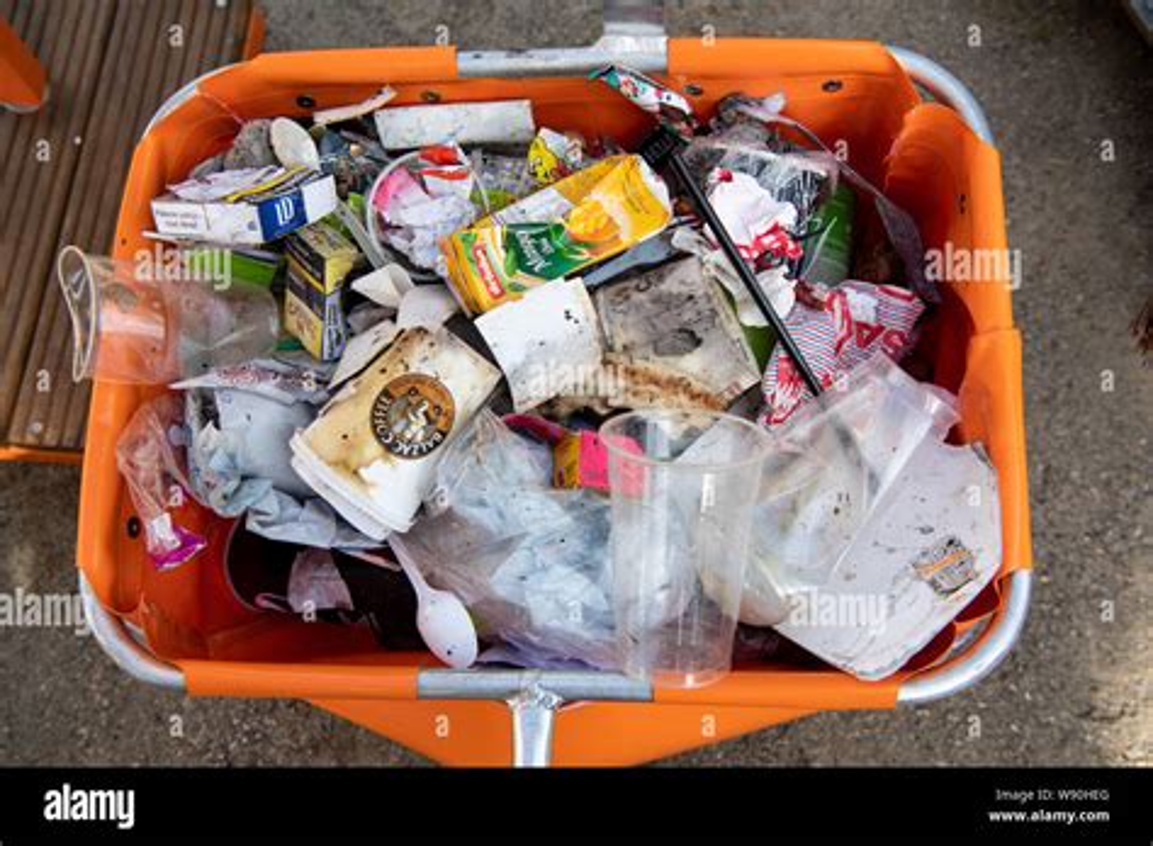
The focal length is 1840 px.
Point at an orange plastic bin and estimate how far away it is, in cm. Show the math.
Position in the image: (567, 701)
Opposite edges: (100, 643), (998, 198)
Apparent size = sqrt((998 - 100)^2 + (643 - 198)^2) = 1002 px
Real size: about 55.3 cm
Depth = focal length * real size / apparent size = 1840 * 55.3 / 1002 = 101.5 cm
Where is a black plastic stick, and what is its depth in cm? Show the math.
Position in the image: (672, 159)
Opposite edges: (655, 132), (820, 392)
Apparent size = sqrt((820 - 655)^2 + (392 - 132)^2) = 308 px
Real size: about 17.2 cm
Depth = focal length * real size / apparent size = 1840 * 17.2 / 308 = 102.8 cm
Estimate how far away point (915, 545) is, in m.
0.959
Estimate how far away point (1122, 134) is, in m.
1.248
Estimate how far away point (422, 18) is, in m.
1.278
